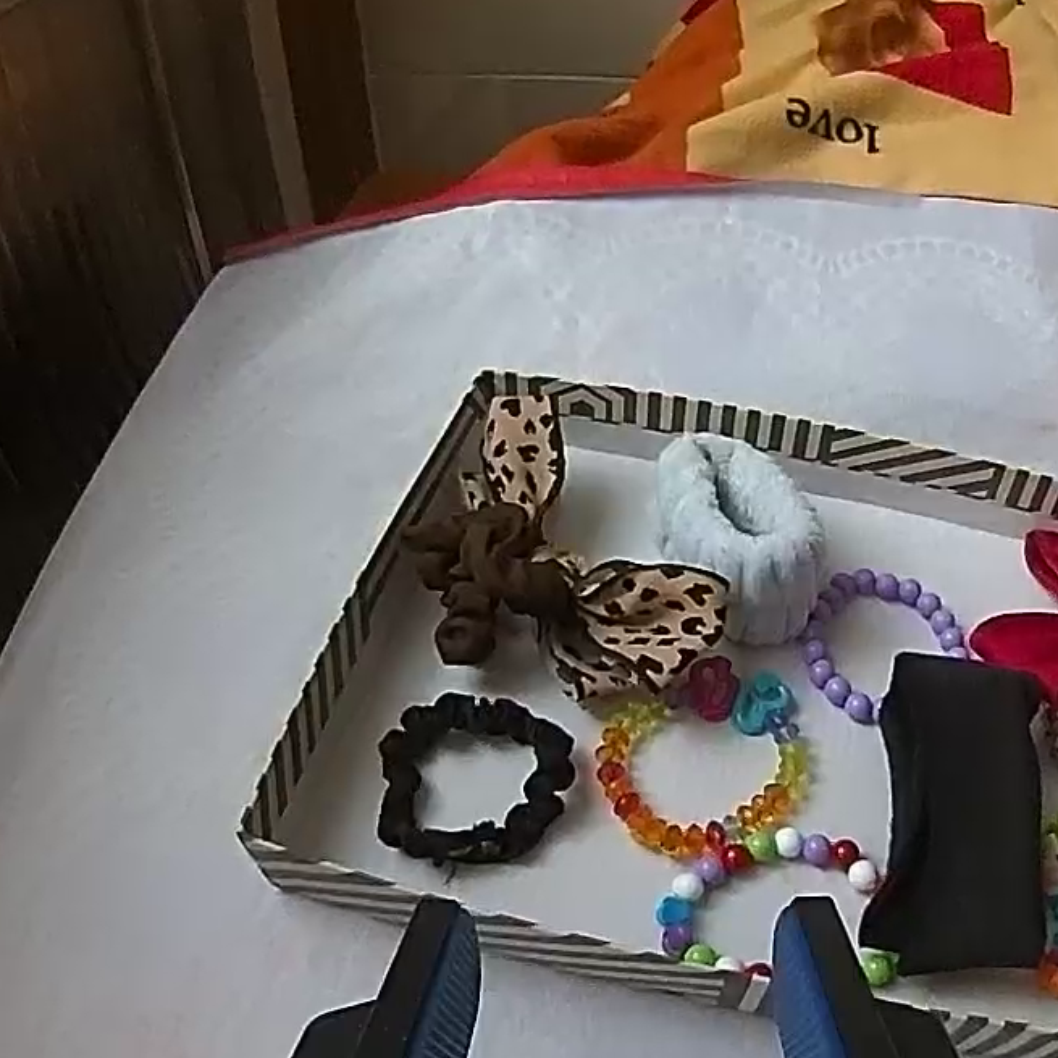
> So how long's the pale fluffy scrunchie at 776,545?
Approximately 3.2 in
> To pick up the black scrunchie at 427,727, how wide is it across?
Approximately 2.4 in
